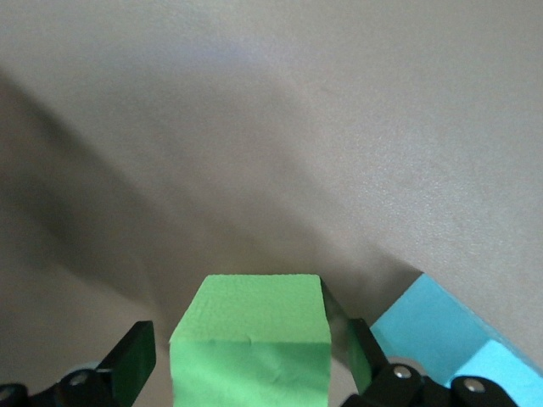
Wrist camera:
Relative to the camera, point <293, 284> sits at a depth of 162 millimetres.
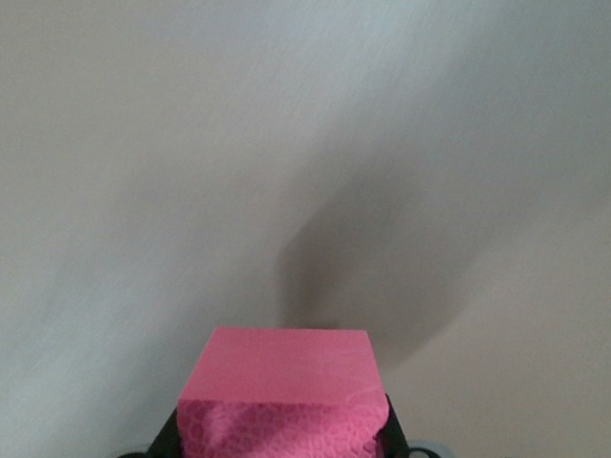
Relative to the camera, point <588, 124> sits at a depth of 208 millimetres.
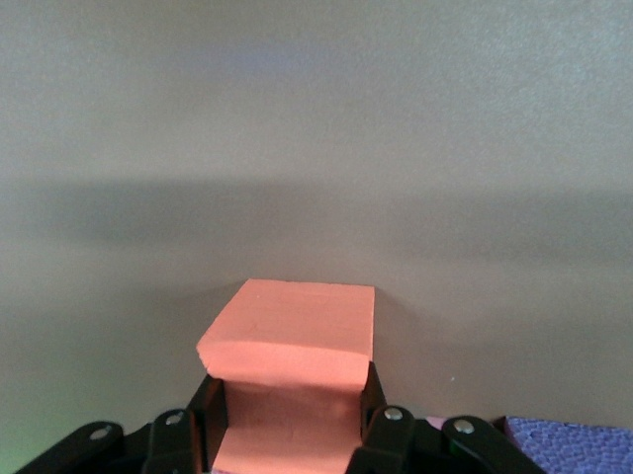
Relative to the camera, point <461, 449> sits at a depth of 97 millimetres.
